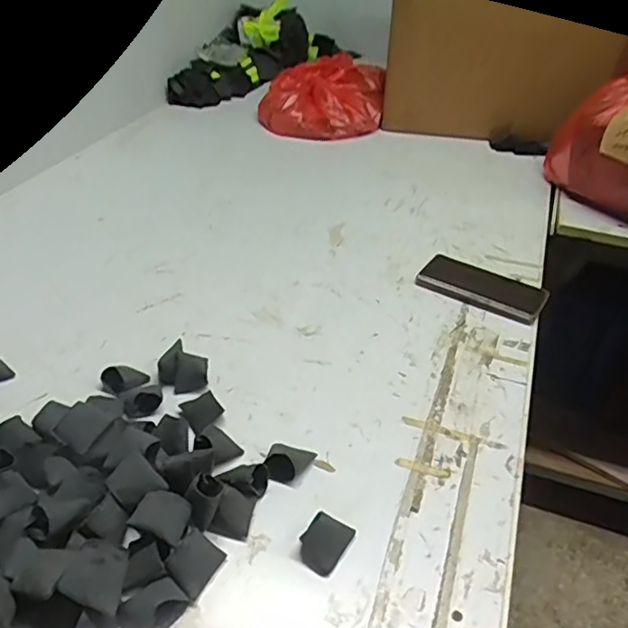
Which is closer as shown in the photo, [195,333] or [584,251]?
[195,333]

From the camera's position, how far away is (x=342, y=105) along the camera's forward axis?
1220mm

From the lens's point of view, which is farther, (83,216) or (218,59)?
(218,59)

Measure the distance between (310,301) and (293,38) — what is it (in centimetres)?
105.2

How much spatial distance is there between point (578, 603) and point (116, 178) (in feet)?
4.05

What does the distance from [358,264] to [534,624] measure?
871 millimetres

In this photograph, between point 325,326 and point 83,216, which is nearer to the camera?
point 325,326

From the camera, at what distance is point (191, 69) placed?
1.37m

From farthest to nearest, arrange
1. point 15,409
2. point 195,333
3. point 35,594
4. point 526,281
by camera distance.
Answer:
1. point 526,281
2. point 195,333
3. point 15,409
4. point 35,594

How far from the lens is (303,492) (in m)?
0.54

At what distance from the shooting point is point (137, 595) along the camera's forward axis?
45.1cm

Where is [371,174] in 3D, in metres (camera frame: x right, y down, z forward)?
(0.103, -0.252, 1.063)

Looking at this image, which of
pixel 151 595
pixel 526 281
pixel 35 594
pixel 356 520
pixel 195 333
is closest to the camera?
pixel 35 594

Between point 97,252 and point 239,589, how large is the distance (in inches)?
22.57

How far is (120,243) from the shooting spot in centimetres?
88.8

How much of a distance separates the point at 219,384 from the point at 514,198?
620 mm

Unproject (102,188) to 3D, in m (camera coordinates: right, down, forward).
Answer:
(-0.355, -0.211, 0.989)

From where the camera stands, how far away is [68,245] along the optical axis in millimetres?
875

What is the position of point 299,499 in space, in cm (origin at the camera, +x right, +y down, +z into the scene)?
(-1.3, 16.7, 53.0)

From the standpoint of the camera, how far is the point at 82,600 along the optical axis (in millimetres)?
408

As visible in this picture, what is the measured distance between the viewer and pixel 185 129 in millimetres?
1231

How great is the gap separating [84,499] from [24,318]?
338 millimetres

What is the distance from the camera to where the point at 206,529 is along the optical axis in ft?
1.61
